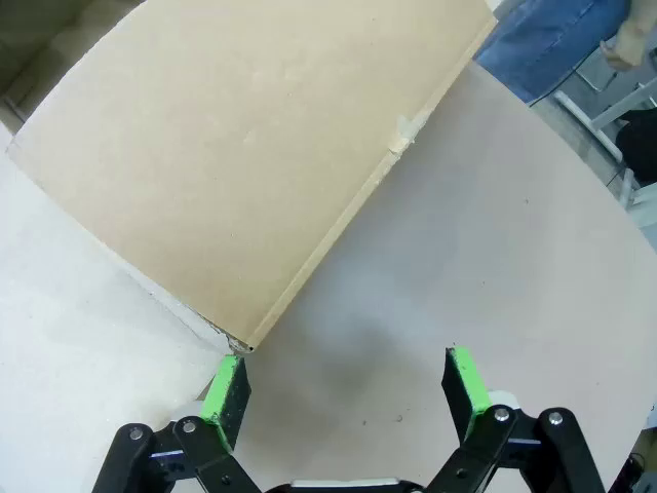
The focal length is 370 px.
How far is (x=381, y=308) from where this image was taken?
24.2 centimetres

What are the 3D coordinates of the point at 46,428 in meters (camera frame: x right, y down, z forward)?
(-0.239, 0.148, 0.237)

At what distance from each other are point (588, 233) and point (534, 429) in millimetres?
235

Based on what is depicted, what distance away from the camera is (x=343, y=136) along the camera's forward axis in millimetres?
162

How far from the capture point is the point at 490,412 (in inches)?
3.66

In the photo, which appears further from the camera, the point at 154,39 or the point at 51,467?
the point at 51,467

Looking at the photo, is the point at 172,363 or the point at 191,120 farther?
the point at 172,363

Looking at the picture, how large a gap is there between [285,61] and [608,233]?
0.926 feet

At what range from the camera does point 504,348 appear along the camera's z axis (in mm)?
237

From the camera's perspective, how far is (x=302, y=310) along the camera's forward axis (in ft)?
0.800

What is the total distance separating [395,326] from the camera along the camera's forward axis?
0.240 meters

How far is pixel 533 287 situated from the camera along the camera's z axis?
24.3 centimetres

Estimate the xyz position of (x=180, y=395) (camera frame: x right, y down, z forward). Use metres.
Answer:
(-0.100, 0.097, 0.239)

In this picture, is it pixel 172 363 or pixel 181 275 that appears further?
pixel 172 363

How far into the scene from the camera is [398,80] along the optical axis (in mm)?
171

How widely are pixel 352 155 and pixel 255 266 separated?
66mm

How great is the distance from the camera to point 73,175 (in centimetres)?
11.9

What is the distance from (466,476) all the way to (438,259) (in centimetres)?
18.7

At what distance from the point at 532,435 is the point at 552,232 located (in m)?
0.213

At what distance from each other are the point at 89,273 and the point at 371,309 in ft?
0.711

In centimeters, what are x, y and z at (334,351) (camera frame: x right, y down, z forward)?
(0.7, 6.1, 23.7)
